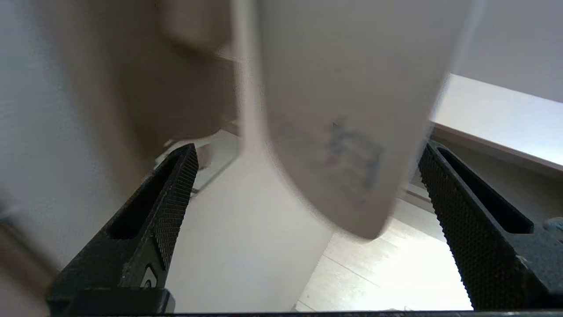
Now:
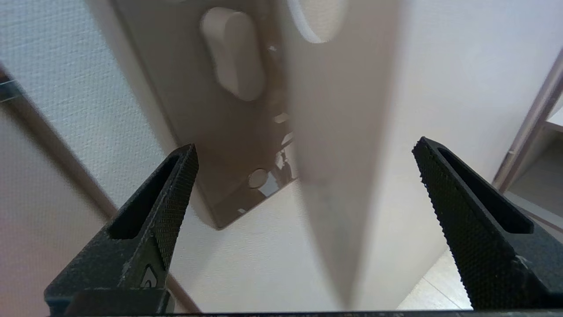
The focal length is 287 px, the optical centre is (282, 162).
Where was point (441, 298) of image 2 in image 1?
[339, 266]
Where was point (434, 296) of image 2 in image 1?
[334, 266]
